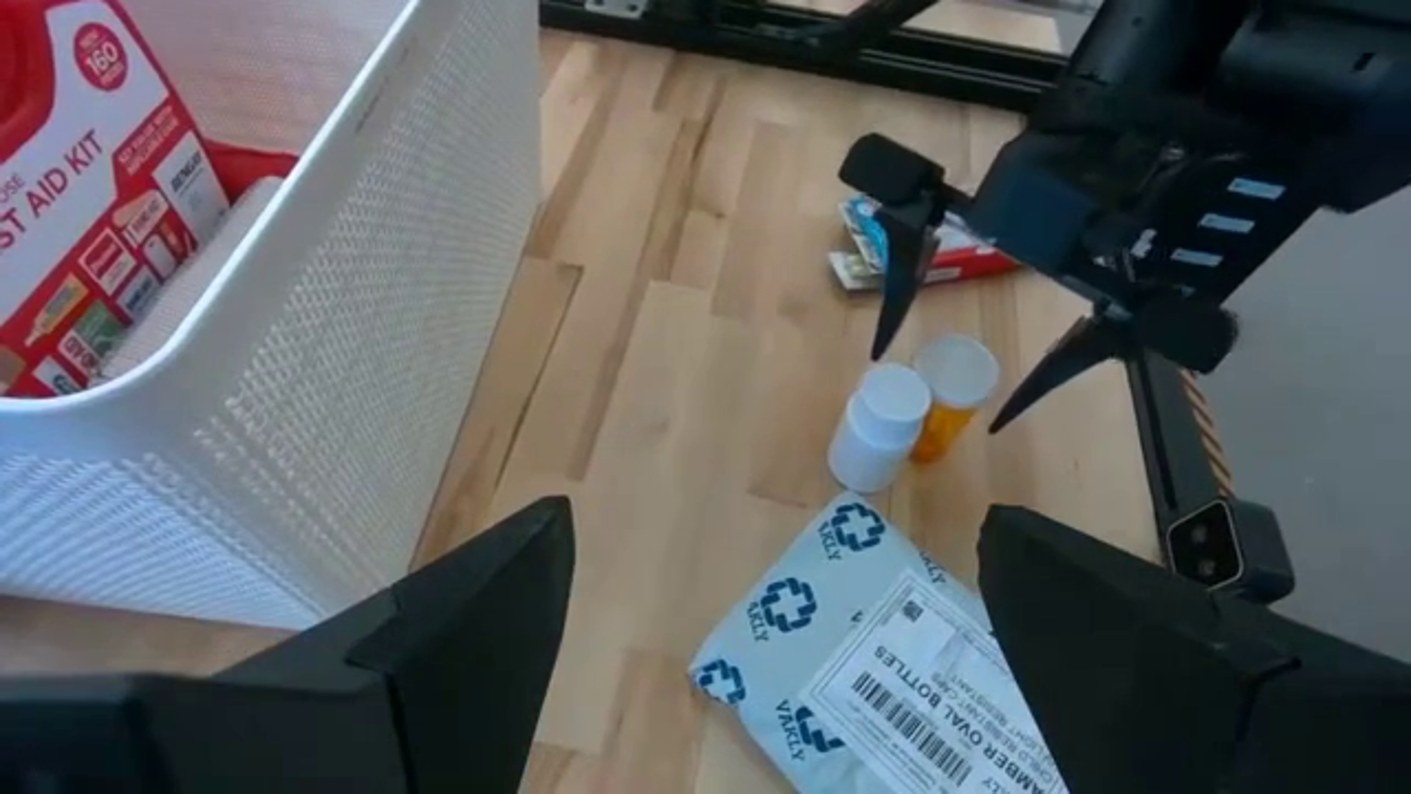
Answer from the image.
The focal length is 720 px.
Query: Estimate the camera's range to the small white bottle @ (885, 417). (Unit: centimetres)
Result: About 36.3 centimetres.
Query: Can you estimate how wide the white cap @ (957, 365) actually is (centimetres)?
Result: roughly 4.3 centimetres
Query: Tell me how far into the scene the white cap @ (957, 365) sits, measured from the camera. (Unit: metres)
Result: The camera is 0.391 metres from the white cap @ (957, 365).
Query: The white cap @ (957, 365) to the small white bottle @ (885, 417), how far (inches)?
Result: Roughly 2.4 inches in a straight line.
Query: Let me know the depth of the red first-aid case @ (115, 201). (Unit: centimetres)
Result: Roughly 36.5 centimetres.
